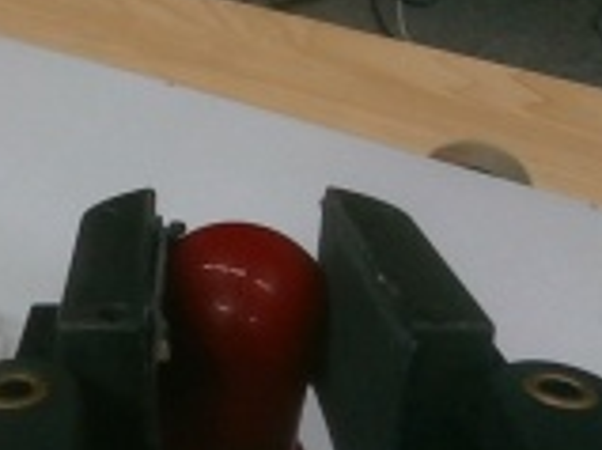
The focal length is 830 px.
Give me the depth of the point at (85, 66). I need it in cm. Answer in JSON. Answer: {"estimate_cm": 41.6}
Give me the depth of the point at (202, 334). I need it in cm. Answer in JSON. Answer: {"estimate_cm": 8.9}
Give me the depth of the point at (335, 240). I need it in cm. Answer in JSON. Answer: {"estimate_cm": 9.6}
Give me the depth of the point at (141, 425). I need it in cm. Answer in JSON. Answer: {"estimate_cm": 7.5}
